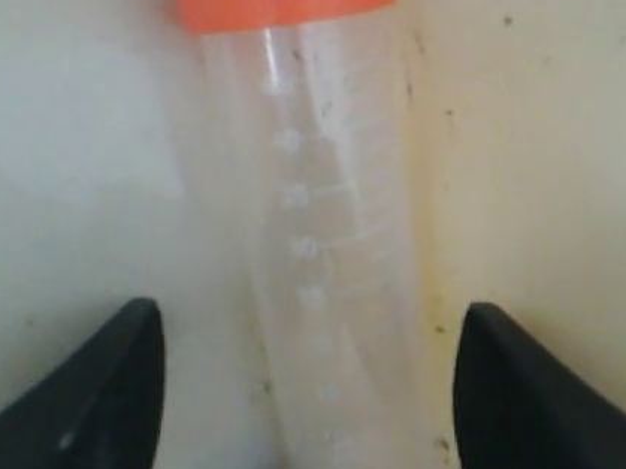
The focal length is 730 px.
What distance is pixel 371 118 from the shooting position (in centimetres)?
11.7

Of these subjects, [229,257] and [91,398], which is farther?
[229,257]

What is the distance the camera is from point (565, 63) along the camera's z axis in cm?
10.5

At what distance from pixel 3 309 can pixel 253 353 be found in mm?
44

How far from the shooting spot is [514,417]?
0.10m

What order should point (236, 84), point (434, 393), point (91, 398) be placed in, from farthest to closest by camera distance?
point (434, 393) → point (236, 84) → point (91, 398)

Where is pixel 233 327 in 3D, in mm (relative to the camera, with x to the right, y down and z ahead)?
(-14, 17, 137)

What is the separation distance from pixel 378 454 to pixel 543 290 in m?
0.04

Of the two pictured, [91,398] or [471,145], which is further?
[471,145]

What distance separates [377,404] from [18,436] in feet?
0.23

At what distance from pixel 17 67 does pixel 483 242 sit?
0.08 m

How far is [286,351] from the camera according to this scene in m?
0.13

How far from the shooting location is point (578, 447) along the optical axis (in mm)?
80

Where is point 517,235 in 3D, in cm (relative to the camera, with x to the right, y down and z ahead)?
(3.4, 0.0, 12.4)

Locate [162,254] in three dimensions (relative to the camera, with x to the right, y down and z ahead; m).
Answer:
(-0.026, 0.003, 0.127)

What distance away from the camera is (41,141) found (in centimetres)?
11.4

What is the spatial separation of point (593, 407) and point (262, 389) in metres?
0.07

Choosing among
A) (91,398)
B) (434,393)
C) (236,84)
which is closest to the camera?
(91,398)

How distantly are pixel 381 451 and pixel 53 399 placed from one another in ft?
0.23

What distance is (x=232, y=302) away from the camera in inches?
5.33

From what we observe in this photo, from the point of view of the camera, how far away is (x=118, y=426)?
9.3 cm

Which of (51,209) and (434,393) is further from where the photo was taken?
(434,393)

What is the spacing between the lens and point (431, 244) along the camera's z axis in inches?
5.60
